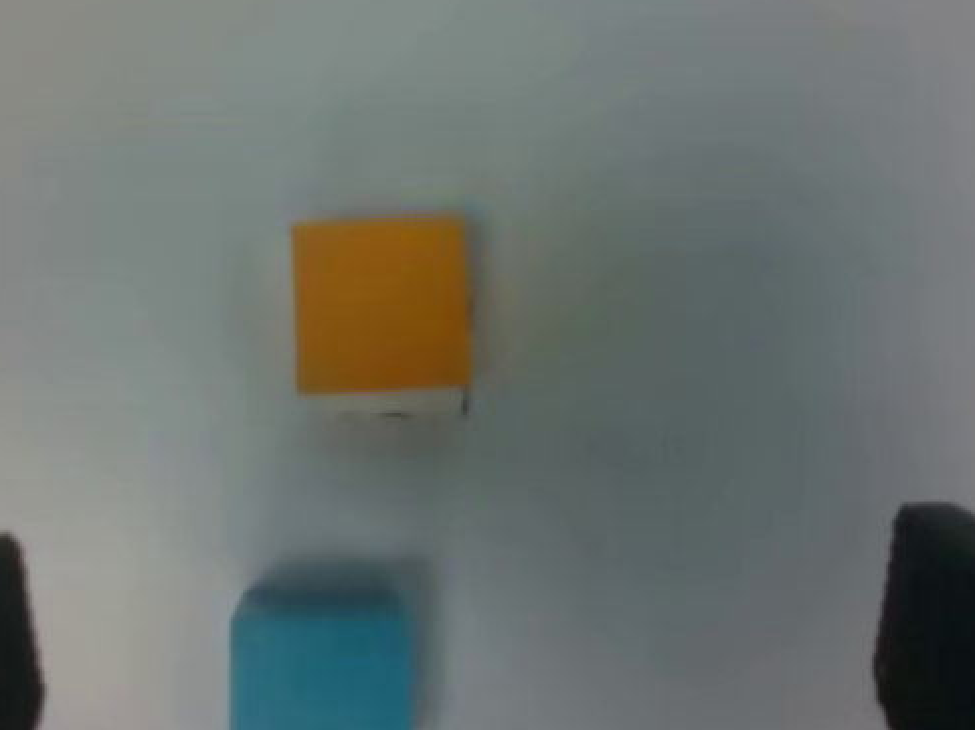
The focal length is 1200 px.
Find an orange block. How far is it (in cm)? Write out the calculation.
Position in the image: (378, 305)
Edge pixels: (294, 318), (472, 314)
Size in pixels = sqrt((472 - 294)^2 + (318 - 314)^2) = 178 px
Physical size: about 4.1 cm
Distance from the camera = focal length * physical size / size in pixels = 1200 * 4.1 / 178 = 27.6 cm
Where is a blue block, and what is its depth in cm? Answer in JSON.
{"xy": [323, 669], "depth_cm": 26.8}
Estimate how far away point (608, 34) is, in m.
0.333
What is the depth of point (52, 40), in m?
0.321
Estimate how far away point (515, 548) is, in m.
0.311
